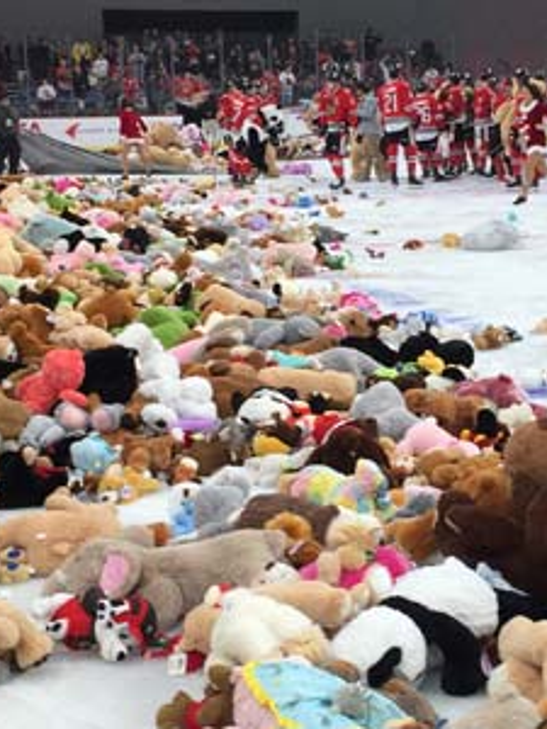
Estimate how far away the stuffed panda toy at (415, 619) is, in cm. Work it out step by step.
Opposite edges: (334, 634), (493, 634)
Real size: about 33.8 cm
Apparent size = 493 - 334 = 159 px
Focal length: about 1400 px
Depth = focal length * real size / apparent size = 1400 * 33.8 / 159 = 297.6 cm
